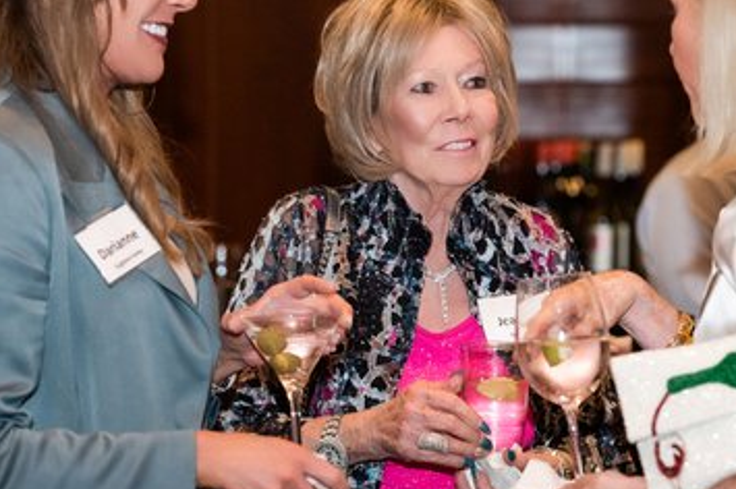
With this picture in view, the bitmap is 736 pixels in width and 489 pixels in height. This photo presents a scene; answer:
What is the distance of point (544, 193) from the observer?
196 inches

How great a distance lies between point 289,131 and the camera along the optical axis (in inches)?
209

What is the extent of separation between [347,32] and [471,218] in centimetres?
37

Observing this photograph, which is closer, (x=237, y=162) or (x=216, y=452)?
(x=216, y=452)

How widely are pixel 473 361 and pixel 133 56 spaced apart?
606 millimetres

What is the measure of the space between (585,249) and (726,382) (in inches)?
120

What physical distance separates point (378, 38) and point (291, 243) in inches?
14.2

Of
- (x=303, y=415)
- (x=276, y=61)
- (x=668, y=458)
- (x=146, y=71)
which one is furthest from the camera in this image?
(x=276, y=61)

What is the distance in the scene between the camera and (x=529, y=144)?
5358 millimetres

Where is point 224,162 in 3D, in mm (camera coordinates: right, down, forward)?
(-477, -273, 5363)

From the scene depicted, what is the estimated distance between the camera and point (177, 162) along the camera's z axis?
18.0 feet

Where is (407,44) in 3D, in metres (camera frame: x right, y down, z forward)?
(0.06, -0.32, 2.56)

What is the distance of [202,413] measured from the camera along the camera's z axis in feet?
6.72

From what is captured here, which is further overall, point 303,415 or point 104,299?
point 303,415

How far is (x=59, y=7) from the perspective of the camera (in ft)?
6.43

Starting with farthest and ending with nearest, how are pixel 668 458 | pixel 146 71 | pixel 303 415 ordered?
pixel 303 415 > pixel 146 71 > pixel 668 458

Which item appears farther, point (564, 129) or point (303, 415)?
point (564, 129)

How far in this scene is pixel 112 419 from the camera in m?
1.95

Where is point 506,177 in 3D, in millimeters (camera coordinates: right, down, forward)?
(456, -221, 5241)

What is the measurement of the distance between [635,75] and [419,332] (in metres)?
3.03

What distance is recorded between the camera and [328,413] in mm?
2474

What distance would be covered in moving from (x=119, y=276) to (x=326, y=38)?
858mm

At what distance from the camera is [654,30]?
5342 mm
